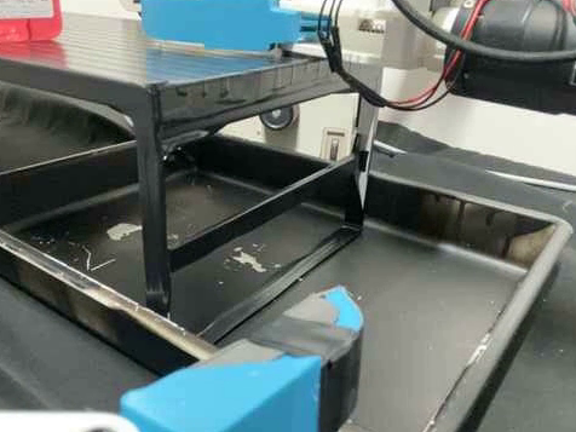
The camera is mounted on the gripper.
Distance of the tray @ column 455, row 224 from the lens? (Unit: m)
0.436
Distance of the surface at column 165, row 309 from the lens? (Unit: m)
0.268
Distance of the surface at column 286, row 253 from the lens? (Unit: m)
0.415
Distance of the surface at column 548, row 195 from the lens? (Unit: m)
0.553
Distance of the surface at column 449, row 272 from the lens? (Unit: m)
0.404
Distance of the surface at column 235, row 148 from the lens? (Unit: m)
0.545
